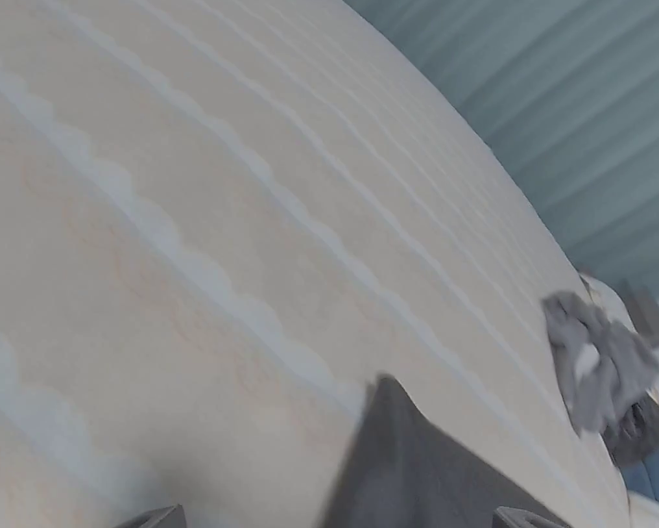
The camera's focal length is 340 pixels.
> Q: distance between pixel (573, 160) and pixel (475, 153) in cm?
79.9
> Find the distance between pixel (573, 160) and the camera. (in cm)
119.2
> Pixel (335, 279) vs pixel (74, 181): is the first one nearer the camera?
No.
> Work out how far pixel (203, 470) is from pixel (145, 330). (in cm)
5.0
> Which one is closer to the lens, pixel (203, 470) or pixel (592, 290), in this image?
pixel (203, 470)
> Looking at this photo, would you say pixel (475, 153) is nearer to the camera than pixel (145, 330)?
No.
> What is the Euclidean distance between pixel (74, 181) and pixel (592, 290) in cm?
139.7
